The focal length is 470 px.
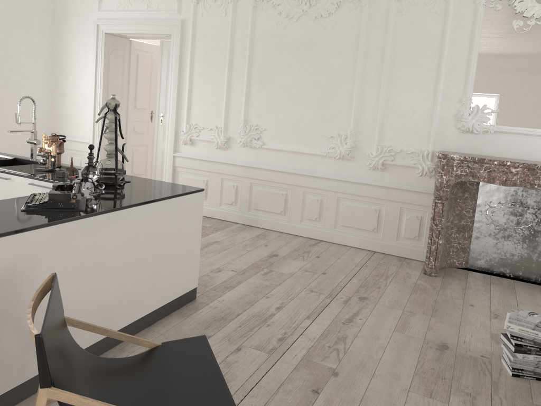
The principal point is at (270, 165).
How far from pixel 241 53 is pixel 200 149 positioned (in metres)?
1.38

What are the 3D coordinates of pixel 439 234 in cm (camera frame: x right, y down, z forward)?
(169, 69, 466)

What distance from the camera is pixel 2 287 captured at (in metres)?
2.13

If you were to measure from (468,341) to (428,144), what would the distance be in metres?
2.27

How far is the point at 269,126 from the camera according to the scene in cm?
584

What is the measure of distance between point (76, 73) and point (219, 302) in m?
4.99

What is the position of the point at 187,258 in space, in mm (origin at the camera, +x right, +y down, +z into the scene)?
(-618, 696, 3493)

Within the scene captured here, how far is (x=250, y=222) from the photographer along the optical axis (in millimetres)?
6035

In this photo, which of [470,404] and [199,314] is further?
[199,314]

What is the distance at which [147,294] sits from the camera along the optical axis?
311cm

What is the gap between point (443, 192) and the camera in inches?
181

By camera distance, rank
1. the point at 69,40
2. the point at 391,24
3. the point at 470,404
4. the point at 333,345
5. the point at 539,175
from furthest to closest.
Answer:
the point at 69,40 → the point at 391,24 → the point at 539,175 → the point at 333,345 → the point at 470,404

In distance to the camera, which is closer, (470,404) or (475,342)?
(470,404)

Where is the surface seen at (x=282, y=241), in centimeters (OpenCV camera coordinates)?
(14, 89, 546)

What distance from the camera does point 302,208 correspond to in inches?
226

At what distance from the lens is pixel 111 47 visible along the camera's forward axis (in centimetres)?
707

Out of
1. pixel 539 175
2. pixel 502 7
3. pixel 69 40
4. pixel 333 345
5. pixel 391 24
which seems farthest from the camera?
pixel 69 40

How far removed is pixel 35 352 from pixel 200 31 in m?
4.68

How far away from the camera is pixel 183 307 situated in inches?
138

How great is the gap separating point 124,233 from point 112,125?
0.91 m

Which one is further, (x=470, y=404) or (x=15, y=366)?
(x=470, y=404)

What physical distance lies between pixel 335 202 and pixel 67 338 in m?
3.95

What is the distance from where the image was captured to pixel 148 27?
6.49 meters
